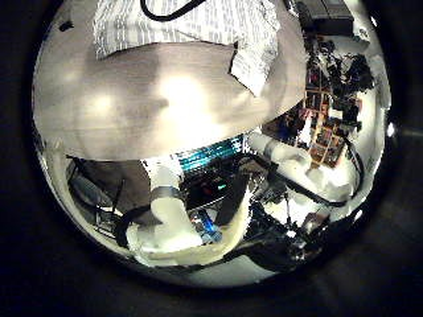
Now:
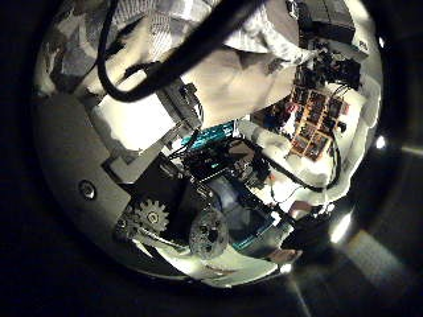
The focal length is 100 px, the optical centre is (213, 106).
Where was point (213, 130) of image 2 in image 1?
[218, 146]
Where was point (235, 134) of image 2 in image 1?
[246, 149]
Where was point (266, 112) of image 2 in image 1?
[279, 123]
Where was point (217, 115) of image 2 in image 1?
[218, 129]
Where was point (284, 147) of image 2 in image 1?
[305, 161]
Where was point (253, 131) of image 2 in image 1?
[265, 145]
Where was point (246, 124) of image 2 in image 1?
[257, 138]
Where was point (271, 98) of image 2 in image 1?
[283, 106]
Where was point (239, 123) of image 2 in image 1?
[249, 137]
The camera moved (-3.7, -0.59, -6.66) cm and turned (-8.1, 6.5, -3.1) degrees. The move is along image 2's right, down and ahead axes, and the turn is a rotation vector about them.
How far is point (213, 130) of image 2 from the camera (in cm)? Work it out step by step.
Same point in image 1: (218, 146)
Lens distortion: small
Corrected for the turn = (218, 146) rotated by (8.1, -6.5, 3.1) degrees = (205, 130)
Shift in x = 205 − 213 = -8 px, too small to triangulate
Estimated depth ≈ 52.6 cm
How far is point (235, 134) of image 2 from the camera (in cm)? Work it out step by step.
Same point in image 1: (246, 149)
Lens distortion: small
Corrected for the turn = (246, 149) rotated by (8.1, -6.5, 3.1) degrees = (231, 133)
Shift in x = 231 − 235 = -4 px, too small to triangulate
Estimated depth ≈ 61.7 cm
